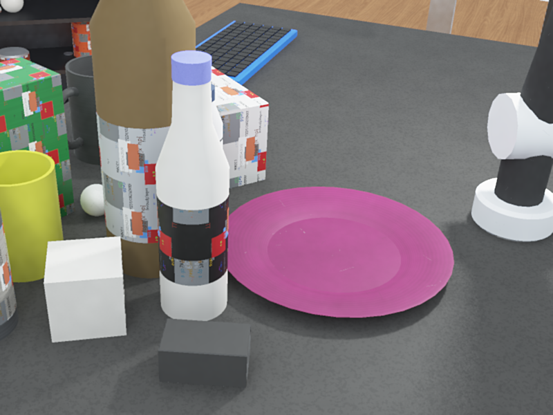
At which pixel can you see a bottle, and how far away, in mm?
[192, 198], 572 mm

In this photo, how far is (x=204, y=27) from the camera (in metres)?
1.400

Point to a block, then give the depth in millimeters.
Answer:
(85,289), 584 millimeters

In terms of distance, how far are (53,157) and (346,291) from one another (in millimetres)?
326

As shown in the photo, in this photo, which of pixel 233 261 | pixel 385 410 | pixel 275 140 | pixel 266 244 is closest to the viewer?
pixel 385 410

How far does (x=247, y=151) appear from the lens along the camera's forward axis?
83.5 centimetres

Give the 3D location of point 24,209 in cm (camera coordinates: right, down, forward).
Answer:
(-22.2, 0.2, 63.8)

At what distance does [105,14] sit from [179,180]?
0.481 feet

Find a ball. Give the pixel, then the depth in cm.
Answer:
[92, 200], 75.9 cm

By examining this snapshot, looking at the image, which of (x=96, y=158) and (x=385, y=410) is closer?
(x=385, y=410)

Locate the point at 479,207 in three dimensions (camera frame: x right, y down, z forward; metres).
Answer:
(0.222, 0.000, 0.791)

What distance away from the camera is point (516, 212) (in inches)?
29.98

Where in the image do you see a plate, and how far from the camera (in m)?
(337, 252), 0.736 m

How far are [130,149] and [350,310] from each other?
0.238 metres

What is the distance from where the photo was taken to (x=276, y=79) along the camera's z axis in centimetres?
116.9

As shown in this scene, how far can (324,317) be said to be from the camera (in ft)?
2.134

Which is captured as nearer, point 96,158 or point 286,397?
point 286,397

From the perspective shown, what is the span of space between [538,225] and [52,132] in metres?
0.513

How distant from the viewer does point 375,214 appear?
0.794 m

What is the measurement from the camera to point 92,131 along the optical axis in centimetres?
86.0

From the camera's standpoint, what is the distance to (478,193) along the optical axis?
0.798m
